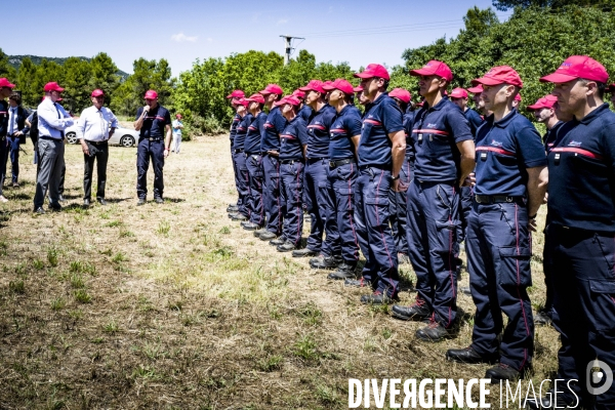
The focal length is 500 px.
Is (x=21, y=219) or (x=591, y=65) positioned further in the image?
(x=21, y=219)

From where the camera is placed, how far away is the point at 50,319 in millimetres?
4883

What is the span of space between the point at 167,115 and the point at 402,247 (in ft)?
20.1

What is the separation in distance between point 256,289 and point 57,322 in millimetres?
2114

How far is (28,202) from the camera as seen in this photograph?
34.4 feet

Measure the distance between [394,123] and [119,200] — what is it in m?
8.20

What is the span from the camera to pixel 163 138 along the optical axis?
430 inches

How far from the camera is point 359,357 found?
4.29 meters

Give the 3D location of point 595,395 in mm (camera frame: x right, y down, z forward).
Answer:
(1945, 1286, 3354)

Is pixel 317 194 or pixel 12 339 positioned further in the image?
pixel 317 194

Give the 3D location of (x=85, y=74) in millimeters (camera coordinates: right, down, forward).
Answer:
(-21504, -12664, 48031)

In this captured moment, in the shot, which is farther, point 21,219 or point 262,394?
point 21,219

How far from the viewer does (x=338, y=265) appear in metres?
6.97

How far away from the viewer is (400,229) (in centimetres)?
789

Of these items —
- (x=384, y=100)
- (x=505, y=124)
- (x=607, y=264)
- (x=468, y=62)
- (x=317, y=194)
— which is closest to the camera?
(x=607, y=264)

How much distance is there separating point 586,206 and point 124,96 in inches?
1907

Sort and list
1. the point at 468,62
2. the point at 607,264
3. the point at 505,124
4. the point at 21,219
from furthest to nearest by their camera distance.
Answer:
the point at 468,62 → the point at 21,219 → the point at 505,124 → the point at 607,264

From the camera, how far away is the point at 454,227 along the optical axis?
183 inches

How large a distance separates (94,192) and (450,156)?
1013 centimetres

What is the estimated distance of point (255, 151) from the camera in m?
9.08

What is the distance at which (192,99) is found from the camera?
3306 centimetres

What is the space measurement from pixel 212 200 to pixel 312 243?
5.24 metres

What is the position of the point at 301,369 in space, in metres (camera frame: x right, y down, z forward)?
(-0.05, 1.35, 4.05)
